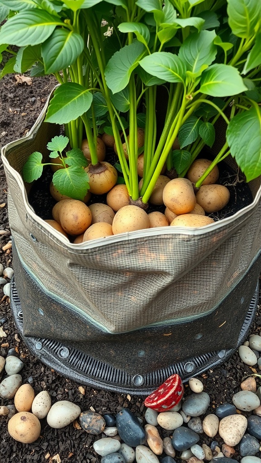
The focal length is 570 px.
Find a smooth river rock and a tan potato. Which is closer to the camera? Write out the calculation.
Smooth river rock: pixel (232, 428), depth: about 88.1 cm
Tan potato: pixel (191, 220), depth: about 77.8 cm
Compare the depths: 77.8 < 88.1
Closer: tan potato
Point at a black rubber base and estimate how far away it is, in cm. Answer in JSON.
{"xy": [116, 375], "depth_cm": 91.5}
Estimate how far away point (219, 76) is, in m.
0.68
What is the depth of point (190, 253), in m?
0.68
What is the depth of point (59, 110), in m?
0.75
